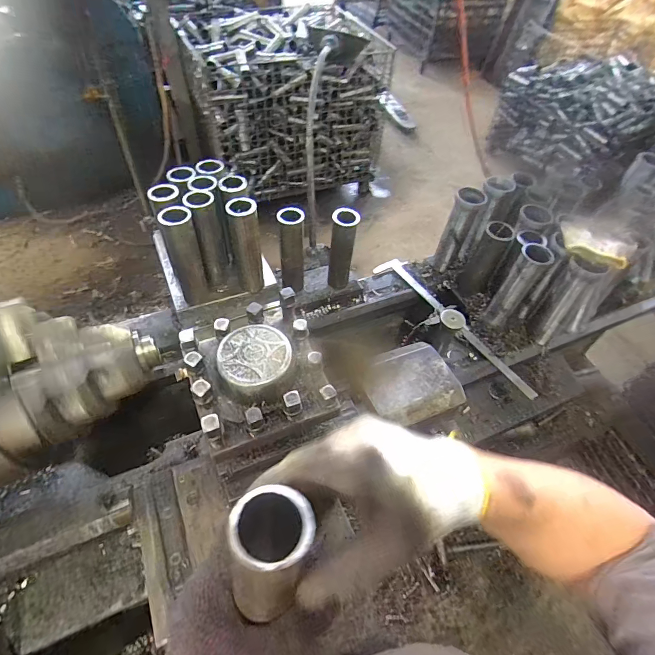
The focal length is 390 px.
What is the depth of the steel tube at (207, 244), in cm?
67.4
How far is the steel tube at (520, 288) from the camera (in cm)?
74.4
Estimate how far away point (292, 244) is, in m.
0.723
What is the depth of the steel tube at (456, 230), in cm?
83.6
